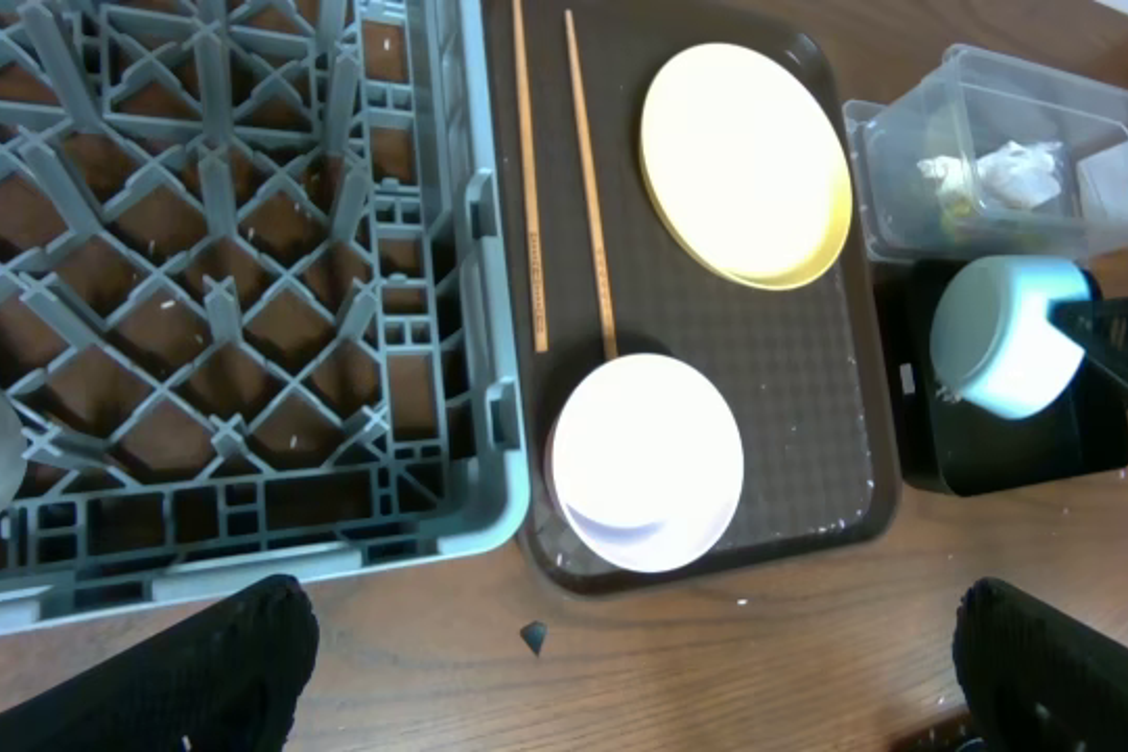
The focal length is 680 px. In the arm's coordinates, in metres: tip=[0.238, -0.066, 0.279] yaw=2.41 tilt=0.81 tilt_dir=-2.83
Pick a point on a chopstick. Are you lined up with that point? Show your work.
Chopstick: pixel (575, 74)
Where the gripper would land if it went straight down: (388, 560)
Offset right in the image ~ 0.107 m
Offset up in the image ~ 0.306 m
Image right, in the arm's axes = (cos(yaw), sin(yaw)) = (cos(2.41), sin(2.41)) = (-0.744, 0.668)
Image up, in the arm's axes = (-sin(yaw), cos(yaw)) = (-0.668, -0.744)
Move = offset right * image right + offset up * image up = 0.107 * (-0.744, 0.668) + 0.306 * (-0.668, -0.744) = (-0.284, -0.156) m
New position = tip + move = (0.238, -0.066) + (-0.284, -0.156) = (-0.046, -0.222) m
Distance to move = sqrt((-0.284)**2 + (-0.156)**2) = 0.324 m
Lined up (within 0.02 m)? 0.324 >= 0.02, so no
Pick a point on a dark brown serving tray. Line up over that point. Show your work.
Dark brown serving tray: pixel (784, 345)
Where the gripper would land if it went straight down: (388, 560)
Offset right in the image ~ 0.280 m
Offset up in the image ~ 0.145 m
Image right, in the arm's axes = (cos(yaw), sin(yaw)) = (cos(2.41), sin(2.41)) = (-0.744, 0.668)
Image up, in the arm's axes = (-sin(yaw), cos(yaw)) = (-0.668, -0.744)
Move = offset right * image right + offset up * image up = 0.280 * (-0.744, 0.668) + 0.145 * (-0.668, -0.744) = (-0.305, 0.079) m
New position = tip + move = (0.238, -0.066) + (-0.305, 0.079) = (-0.067, 0.013) m
Distance to move = sqrt((-0.305)**2 + 0.079**2) = 0.315 m
Already lined up (within 0.02 m)? 0.315 >= 0.02, so no
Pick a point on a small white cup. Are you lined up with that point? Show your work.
Small white cup: pixel (1007, 358)
Where the gripper would land if it went straight down: (388, 560)
Offset right in the image ~ 0.363 m
Offset up in the image ~ 0.121 m
Image right, in the arm's axes = (cos(yaw), sin(yaw)) = (cos(2.41), sin(2.41)) = (-0.744, 0.668)
Image up, in the arm's axes = (-sin(yaw), cos(yaw)) = (-0.668, -0.744)
Move = offset right * image right + offset up * image up = 0.363 * (-0.744, 0.668) + 0.121 * (-0.668, -0.744) = (-0.351, 0.152) m
New position = tip + move = (0.238, -0.066) + (-0.351, 0.152) = (-0.113, 0.086) m
Distance to move = sqrt((-0.351)**2 + 0.152**2) = 0.382 m
Lined up (within 0.02 m)? 0.382 >= 0.02, so no
